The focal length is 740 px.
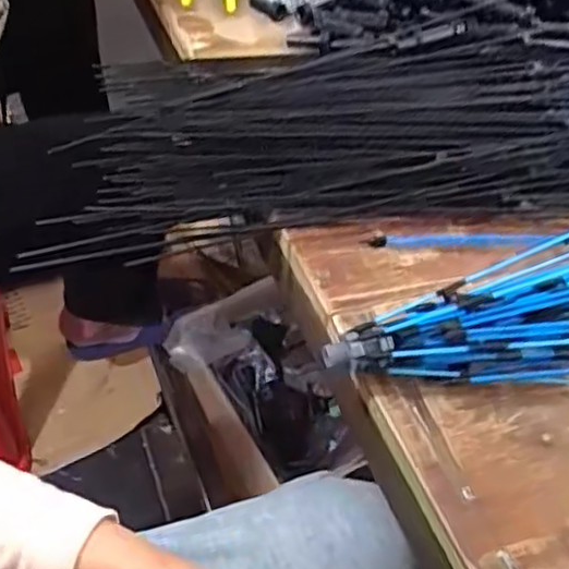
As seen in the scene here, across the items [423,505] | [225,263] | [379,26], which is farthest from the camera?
[225,263]

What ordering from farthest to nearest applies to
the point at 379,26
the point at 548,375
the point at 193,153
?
the point at 379,26 → the point at 193,153 → the point at 548,375

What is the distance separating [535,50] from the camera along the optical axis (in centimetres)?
65.8

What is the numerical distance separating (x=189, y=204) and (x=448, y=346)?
20.0 centimetres

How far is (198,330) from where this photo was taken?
106.7 centimetres

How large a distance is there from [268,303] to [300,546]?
0.690 m

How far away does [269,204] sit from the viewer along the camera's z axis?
530 mm

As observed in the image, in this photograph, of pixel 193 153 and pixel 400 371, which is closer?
pixel 400 371

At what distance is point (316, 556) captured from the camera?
437mm

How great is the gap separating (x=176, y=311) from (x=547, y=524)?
0.763 metres

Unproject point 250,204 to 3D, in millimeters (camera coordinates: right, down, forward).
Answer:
(-26, -57, 528)

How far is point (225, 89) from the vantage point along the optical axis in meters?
0.592

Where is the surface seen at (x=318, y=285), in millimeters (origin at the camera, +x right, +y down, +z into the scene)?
(21, 0, 506)

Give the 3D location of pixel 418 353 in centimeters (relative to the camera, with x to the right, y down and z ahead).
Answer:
(7.4, 4.0, 44.7)

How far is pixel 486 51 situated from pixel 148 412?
2.455ft

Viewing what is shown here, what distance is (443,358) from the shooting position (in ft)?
1.482

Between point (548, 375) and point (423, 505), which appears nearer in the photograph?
point (423, 505)

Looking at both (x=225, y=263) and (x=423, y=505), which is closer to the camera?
(x=423, y=505)

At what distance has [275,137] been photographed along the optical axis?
1.791 feet

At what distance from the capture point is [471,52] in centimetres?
65.2

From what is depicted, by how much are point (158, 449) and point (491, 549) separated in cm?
86.1

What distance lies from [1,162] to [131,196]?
25.9 cm

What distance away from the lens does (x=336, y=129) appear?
0.562m
